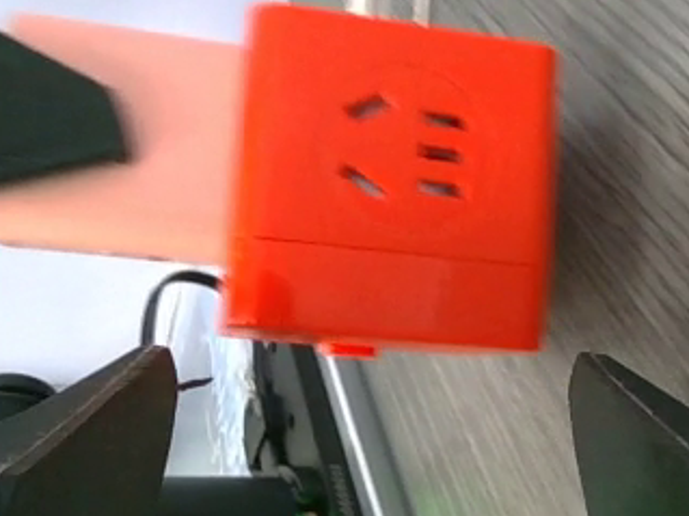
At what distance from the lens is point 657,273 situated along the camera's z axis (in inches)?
6.18

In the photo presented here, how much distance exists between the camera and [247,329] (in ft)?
0.477

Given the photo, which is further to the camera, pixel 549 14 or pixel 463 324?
pixel 549 14

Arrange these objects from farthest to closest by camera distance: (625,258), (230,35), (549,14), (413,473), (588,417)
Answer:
(230,35) → (413,473) → (549,14) → (625,258) → (588,417)

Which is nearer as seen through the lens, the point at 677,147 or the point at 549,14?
the point at 677,147

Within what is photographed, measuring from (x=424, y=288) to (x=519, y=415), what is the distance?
0.214 ft

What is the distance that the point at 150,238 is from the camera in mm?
151

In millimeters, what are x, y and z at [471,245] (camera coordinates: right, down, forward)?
(22, -2, 147)

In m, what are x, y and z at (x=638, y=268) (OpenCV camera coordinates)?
(0.057, 0.002, 0.162)

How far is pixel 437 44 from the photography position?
0.151 meters

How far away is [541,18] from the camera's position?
20.4cm

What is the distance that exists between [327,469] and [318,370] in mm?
50

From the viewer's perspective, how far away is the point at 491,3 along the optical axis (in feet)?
0.750

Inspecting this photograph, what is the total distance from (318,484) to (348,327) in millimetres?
152

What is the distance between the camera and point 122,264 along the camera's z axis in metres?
0.581

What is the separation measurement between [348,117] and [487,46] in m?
0.029

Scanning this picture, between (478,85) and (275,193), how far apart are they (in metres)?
0.041

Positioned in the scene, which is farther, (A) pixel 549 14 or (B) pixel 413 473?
(B) pixel 413 473

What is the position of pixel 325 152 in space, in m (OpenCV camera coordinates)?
(-0.003, -0.018, 0.145)

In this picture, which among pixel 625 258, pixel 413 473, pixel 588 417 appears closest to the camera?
pixel 588 417

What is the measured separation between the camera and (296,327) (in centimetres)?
14.4

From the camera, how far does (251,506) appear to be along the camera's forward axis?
27.3 centimetres
